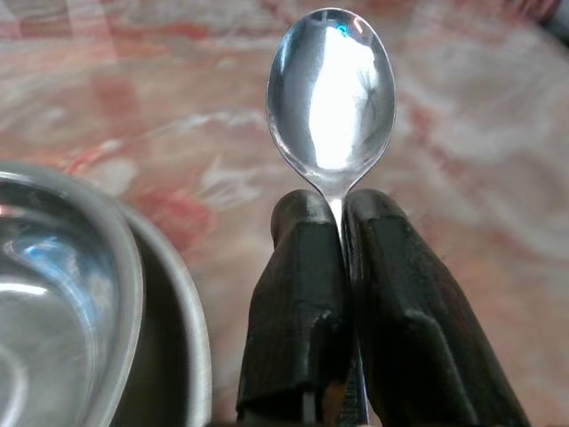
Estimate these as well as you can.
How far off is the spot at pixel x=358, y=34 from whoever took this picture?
~11.4cm
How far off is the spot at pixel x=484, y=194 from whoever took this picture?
~21.8cm
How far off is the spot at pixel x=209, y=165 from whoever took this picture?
~22.4cm
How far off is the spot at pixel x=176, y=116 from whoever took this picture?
~26.1cm
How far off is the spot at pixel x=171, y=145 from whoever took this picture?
~23.7cm
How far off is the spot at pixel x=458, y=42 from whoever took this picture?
~38.8cm
